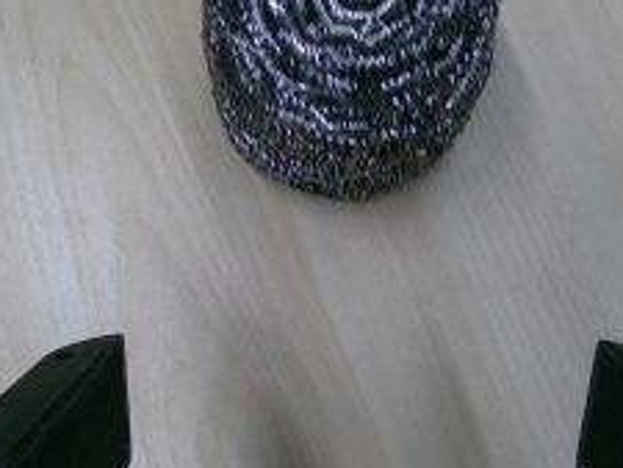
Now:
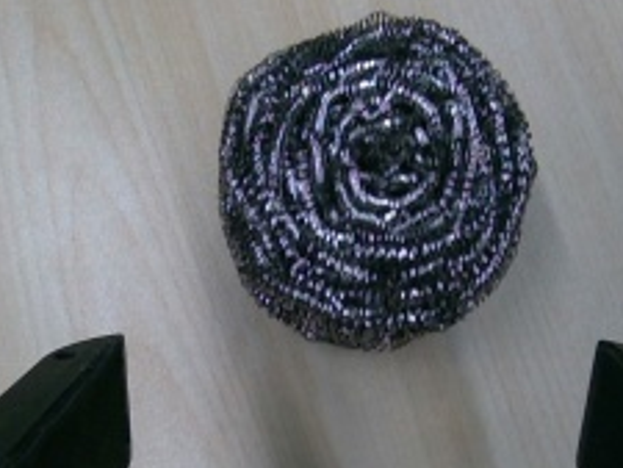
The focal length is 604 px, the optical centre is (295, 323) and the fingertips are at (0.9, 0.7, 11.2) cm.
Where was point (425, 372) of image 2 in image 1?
[408, 224]
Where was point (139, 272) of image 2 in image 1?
[129, 152]
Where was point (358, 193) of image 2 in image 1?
[335, 8]
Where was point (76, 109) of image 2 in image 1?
[59, 1]
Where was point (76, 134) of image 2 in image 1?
[60, 24]
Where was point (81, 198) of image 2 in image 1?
[68, 84]
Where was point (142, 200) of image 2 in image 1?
[128, 84]
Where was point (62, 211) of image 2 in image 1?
[49, 98]
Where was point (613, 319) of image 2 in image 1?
[589, 167]
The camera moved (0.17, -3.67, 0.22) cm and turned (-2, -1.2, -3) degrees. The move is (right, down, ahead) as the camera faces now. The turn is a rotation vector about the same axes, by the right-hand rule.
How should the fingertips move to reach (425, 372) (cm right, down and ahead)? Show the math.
In image 1: (408, 224)
Lens distortion: small
Corrected for the turn = (408, 224) rotated by (2, 1.2, 3) degrees = (428, 208)
Parallax in y = 208 − 372 = -164 px
Pixels from centre = 208 − 323 = -115 px
Depth = (focal length × move down − pixels from centre × move ahead) / parallax = (604 × (-3.67) − (-115) × 0.22) / (-164) = (-2216.68 − (-25.3)) / (-164) = -2191.38 / (-164) = 13.4 cm
Right of the camera = (x − centre x) × depth / focal length = (425 − 295) × 13.4 / 604 = 2.9 cm
Down from the camera = (y − centre y) × depth / focal length = (372 − 323) × 13.4 / 604 = 1.1 cm
From the fingertips = (right, down, depth) − fingertips = (2.9, 1.1, 13.4) − (0.9, 0.7, 11.2) = (2.0, 0.4, 2.2) cm
Is that point where the fingertips would close? no
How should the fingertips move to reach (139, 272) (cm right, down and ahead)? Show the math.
In image 1: (129, 152)
Lens distortion: small
Corrected for the turn = (129, 152) rotated by (2, 1.2, 3) degrees = (151, 122)
Parallax in y = 122 − 272 = -150 px
Pixels from centre = 122 − 323 = -201 px
Depth = (focal length × move down − pixels from centre × move ahead) / parallax = (604 × (-3.67) − (-201) × 0.22) / (-150) = (-2216.68 − (-44.22)) / (-150) = -2172.46 / (-150) = 14.5 cm
Right of the camera = (x − centre x) × depth / focal length = (139 − 295) × 14.5 / 604 = -3.7 cm
Down from the camera = (y − centre y) × depth / focal length = (272 − 323) × 14.5 / 604 = -1.2 cm
From the fingertips = (right, down, depth) − fingertips = (-3.7, -1.2, 14.5) − (0.9, 0.7, 11.2) = (-4.6, -1.9, 3.3) cm
Is that point where the fingertips would close? no
